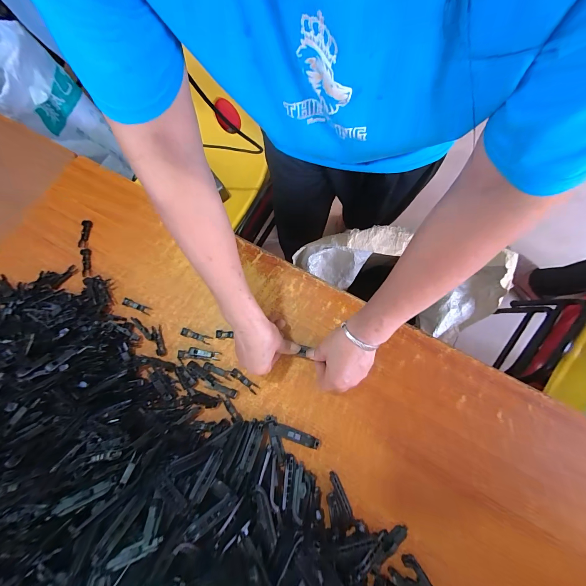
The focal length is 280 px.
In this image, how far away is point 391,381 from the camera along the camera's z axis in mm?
468

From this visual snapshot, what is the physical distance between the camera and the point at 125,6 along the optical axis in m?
0.188

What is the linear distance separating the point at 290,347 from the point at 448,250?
0.273 meters

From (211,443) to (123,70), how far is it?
0.453m

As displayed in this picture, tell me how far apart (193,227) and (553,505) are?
634mm

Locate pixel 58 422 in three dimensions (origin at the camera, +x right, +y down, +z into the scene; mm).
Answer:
(-330, 183, 401)

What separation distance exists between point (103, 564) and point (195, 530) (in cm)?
10.5

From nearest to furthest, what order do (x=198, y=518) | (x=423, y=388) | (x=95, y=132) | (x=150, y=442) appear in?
(x=198, y=518)
(x=150, y=442)
(x=423, y=388)
(x=95, y=132)

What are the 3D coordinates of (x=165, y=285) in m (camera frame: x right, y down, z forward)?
(-0.235, -0.014, 0.526)

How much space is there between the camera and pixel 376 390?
1.531 feet

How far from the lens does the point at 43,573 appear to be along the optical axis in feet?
1.123

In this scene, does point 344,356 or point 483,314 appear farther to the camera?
point 483,314

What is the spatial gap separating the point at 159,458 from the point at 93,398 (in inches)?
5.46

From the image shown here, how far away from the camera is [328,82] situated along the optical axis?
0.214 metres

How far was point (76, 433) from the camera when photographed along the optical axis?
0.401 m

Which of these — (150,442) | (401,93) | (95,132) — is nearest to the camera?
(401,93)

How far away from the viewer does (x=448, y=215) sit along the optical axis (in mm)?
284

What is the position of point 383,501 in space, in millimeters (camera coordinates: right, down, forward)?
(136, 314, 429)

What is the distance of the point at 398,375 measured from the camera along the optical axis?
0.470m

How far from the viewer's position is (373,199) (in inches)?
25.31

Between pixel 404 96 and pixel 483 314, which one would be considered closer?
pixel 404 96

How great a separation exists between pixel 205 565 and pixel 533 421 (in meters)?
0.504

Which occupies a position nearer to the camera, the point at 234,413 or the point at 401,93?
the point at 401,93
